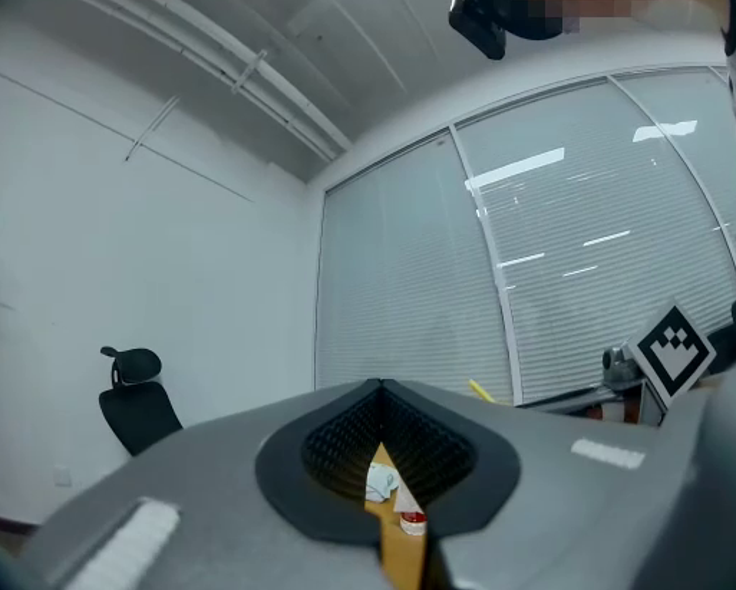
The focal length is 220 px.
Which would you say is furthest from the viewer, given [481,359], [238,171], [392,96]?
[392,96]

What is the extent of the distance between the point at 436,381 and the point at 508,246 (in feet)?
2.091

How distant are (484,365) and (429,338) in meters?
0.254

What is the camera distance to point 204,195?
108.7 cm

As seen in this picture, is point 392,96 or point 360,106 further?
point 360,106

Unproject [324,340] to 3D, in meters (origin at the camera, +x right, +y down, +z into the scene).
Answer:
(-0.257, 0.276, 1.277)

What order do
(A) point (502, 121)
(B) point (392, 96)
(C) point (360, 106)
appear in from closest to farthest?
(A) point (502, 121), (B) point (392, 96), (C) point (360, 106)

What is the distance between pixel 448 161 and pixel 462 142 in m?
0.147

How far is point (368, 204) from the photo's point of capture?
51.53 inches

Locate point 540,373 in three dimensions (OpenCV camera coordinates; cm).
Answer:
(60.7, 29.1, 62.6)

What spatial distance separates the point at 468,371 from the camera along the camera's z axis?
0.792 m

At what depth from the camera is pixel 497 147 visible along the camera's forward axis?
86.5 centimetres

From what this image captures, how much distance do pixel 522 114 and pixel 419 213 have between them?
84.3 centimetres

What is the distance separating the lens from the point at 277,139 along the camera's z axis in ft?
5.280

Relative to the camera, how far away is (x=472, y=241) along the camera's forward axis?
88.0 cm

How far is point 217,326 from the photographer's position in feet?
3.540

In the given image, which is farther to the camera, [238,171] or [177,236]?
[238,171]

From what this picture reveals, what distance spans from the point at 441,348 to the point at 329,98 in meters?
2.299

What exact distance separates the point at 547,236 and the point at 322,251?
4.258 ft

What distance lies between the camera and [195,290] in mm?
1012

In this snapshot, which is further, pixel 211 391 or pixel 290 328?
pixel 290 328

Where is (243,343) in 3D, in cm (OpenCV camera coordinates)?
(-73.6, 29.4, 118.1)

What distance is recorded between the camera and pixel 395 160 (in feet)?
4.123
